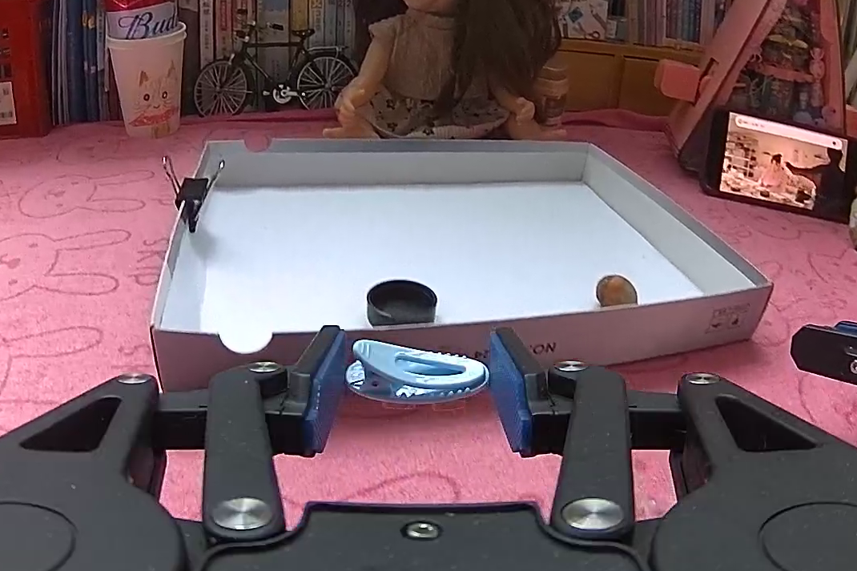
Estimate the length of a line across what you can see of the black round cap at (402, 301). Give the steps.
Real span ~ 3.4 cm
Edge pixels: (367, 303), (436, 300)
Apparent span = sqrt((436 - 367)**2 + (303 - 300)**2) = 69 px
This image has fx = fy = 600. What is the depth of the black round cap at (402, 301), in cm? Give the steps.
Depth = focal length * real span / apparent span = 600 * 3.4 / 69 = 29.6 cm
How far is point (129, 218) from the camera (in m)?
0.367
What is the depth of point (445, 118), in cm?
55.2
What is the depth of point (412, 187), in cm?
44.6
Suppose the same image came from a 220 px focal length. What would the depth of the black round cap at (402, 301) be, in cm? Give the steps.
Depth = focal length * real span / apparent span = 220 * 3.4 / 69 = 10.8 cm
